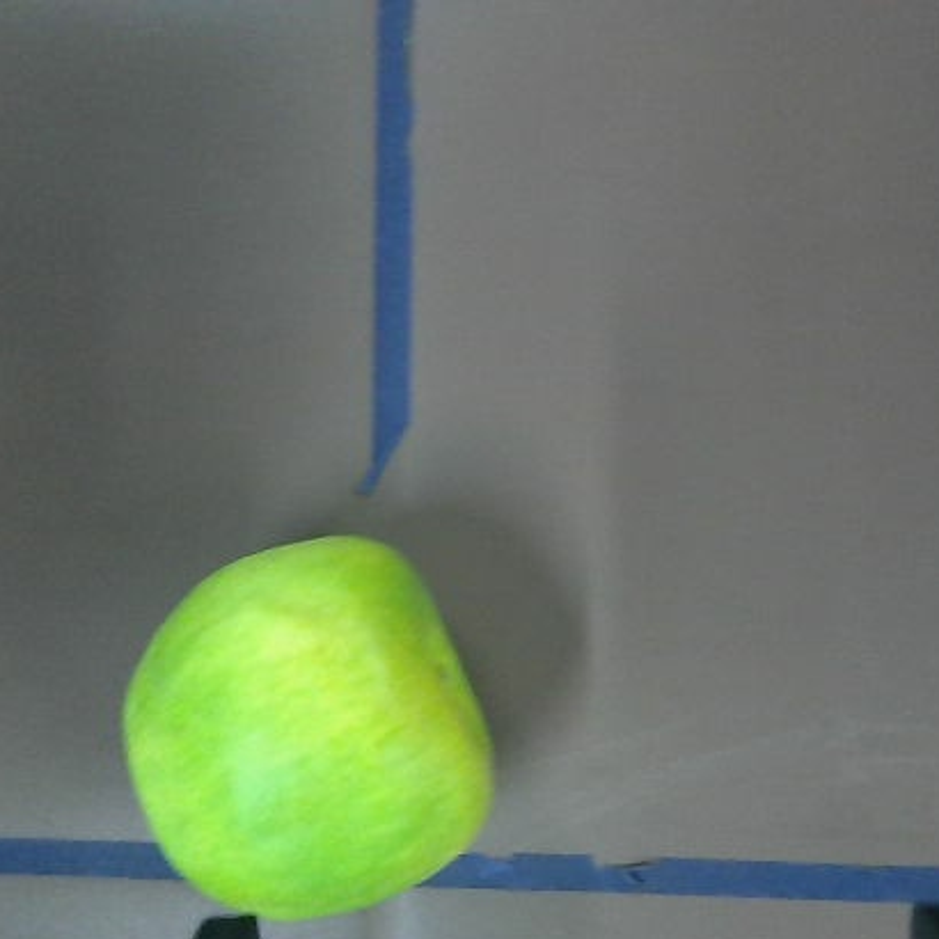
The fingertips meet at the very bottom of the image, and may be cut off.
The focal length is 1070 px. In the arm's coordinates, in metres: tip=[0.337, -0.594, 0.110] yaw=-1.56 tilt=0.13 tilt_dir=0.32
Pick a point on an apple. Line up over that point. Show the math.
Apple: pixel (308, 743)
Where the gripper would land: (565, 776)
Gap right in the image ≈ -0.055 m
Gap up in the image ≈ 0.019 m
Image right, in the arm's axes = (cos(yaw), sin(yaw)) = (cos(-1.56), sin(-1.56)) = (0.011, -1.000)
Image up, in the arm's axes = (-sin(yaw), cos(yaw)) = (1.000, 0.011)
Move = gap right · image right + gap up · image up = -0.055 · (0.011, -1.000) + 0.019 · (1.000, 0.011) = (0.018, 0.055) m
Goal = tip + move = (0.337, -0.594) + (0.018, 0.055) = (0.355, -0.539) m
Length of the move = √(0.018² + 0.055²) = 0.058 m
Lined up before the move (within 0.02 m)? 0.058 ≥ 0.02, so no
